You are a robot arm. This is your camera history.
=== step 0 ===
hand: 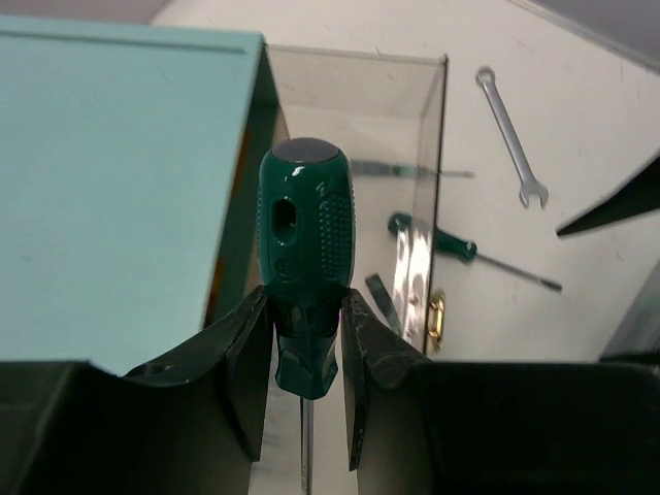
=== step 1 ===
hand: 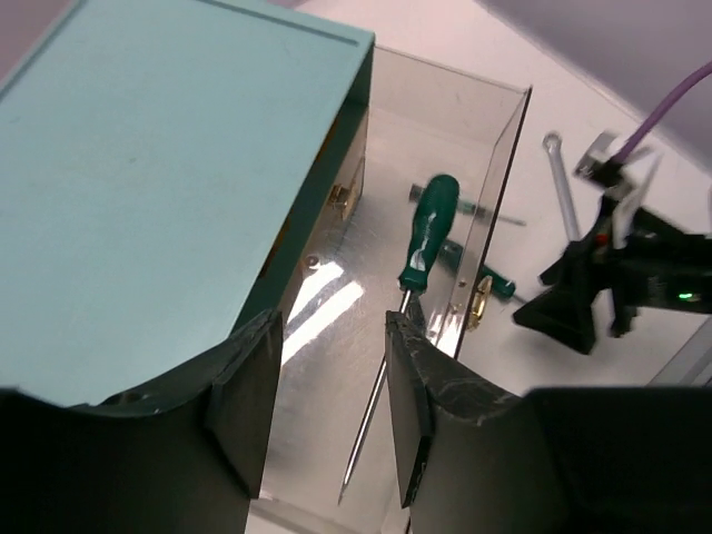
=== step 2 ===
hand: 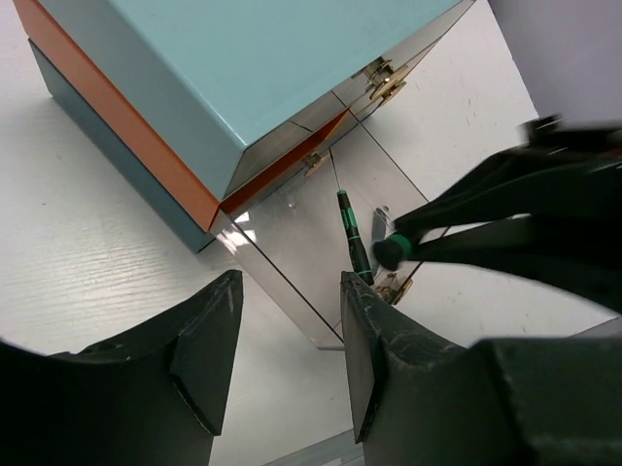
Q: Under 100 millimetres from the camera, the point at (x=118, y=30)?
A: No.
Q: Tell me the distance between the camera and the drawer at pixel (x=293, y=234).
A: 454 millimetres.
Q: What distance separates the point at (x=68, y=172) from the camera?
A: 383 millimetres.
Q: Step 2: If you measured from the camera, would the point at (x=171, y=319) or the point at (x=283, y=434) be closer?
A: The point at (x=171, y=319).
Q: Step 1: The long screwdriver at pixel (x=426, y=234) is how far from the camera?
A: 330 millimetres.
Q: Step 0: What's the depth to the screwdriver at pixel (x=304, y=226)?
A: 118 millimetres.
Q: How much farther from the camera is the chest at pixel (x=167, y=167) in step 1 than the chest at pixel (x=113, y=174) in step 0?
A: 40 millimetres.
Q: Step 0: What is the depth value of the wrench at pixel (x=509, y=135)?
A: 482 millimetres.
